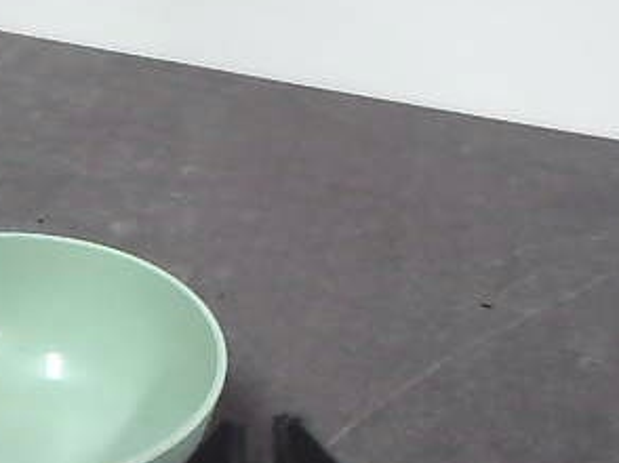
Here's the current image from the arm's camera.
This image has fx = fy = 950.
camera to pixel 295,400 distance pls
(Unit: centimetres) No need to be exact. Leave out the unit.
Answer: 38
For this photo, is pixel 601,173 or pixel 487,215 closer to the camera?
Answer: pixel 487,215
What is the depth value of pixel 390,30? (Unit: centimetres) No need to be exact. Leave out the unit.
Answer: 71
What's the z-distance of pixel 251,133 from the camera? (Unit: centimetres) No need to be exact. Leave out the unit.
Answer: 63
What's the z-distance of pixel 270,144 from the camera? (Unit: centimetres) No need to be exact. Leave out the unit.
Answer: 61
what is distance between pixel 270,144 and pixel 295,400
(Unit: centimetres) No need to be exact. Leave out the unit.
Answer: 26
